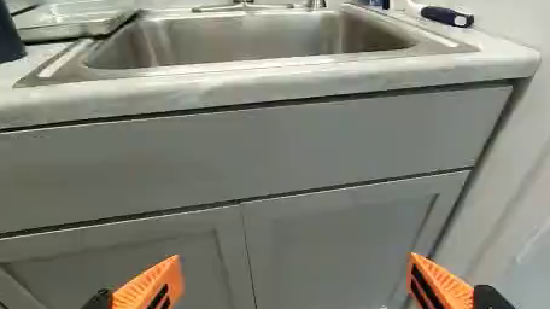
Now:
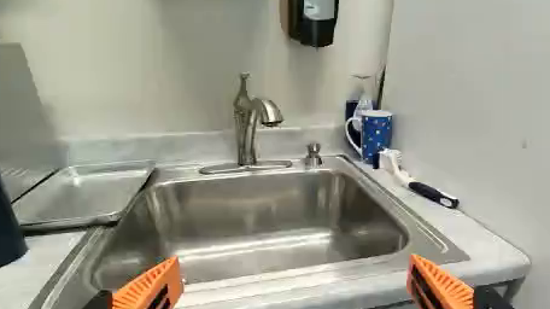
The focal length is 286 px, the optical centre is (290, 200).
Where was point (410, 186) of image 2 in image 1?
[423, 14]
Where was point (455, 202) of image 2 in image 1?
[470, 19]
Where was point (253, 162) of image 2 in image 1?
[250, 0]
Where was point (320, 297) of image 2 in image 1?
[321, 72]
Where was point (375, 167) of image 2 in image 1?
[386, 7]
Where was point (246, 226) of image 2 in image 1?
hidden
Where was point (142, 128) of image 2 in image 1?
out of view
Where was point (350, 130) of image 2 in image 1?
out of view
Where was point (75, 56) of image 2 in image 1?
out of view
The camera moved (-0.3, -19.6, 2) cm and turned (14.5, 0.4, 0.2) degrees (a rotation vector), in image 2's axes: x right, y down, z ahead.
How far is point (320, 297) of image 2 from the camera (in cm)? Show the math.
Same point in image 1: (321, 72)
Lens distortion: small
Corrected for the turn = (321, 72) rotated by (-14.5, -0.4, -0.2) degrees = (316, 152)
Shift in y = 152 - 297 = -145 px
Pixels from centre = 152 - 200 = -48 px
Depth = (focal length * move down - pixels from centre * move ahead) / shift = (286 * (-19.6) - (-48) * 2) / (-145) = (-5605.6 - (-96)) / (-145) = -5509.6 / (-145) = 38.0 cm
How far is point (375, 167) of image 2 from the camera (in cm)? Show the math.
Same point in image 1: (386, 7)
Lens distortion: small
Corrected for the turn = (386, 7) rotated by (-14.5, -0.4, -0.2) degrees = (372, 99)
Shift in y = 99 - 167 = -68 px
Pixels from centre = 99 - 200 = -101 px
Depth = (focal length * move down - pixels from centre * move ahead) / shift = (286 * (-19.6) - (-101) * 2) / (-68) = (-5605.6 - (-202)) / (-68) = -5403.6 / (-68) = 79.5 cm
